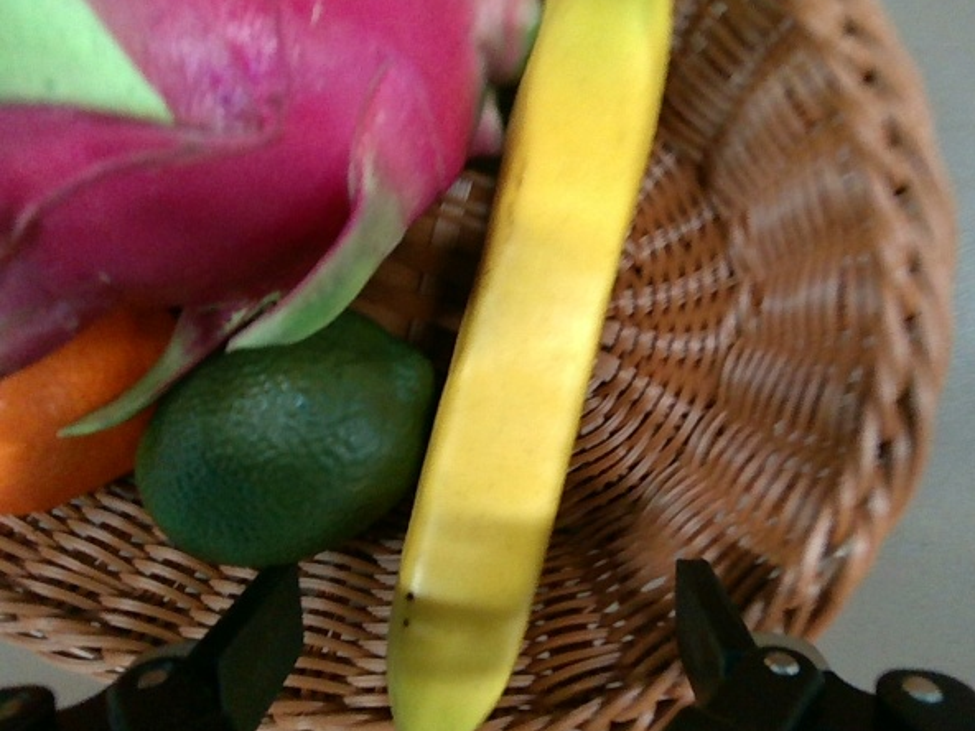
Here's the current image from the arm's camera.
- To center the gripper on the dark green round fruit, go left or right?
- Left.
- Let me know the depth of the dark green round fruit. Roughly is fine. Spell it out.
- Six inches.
